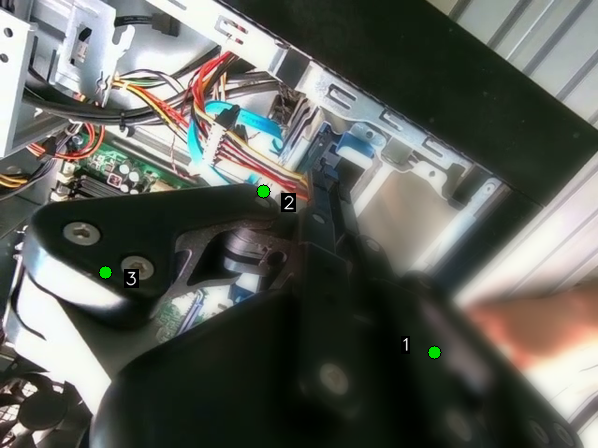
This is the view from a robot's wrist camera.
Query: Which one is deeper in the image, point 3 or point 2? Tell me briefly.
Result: Probably point 2.
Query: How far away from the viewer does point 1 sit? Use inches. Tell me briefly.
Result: Roughly 3.2 inches.
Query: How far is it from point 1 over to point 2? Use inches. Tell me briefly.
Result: ~2.7 inches
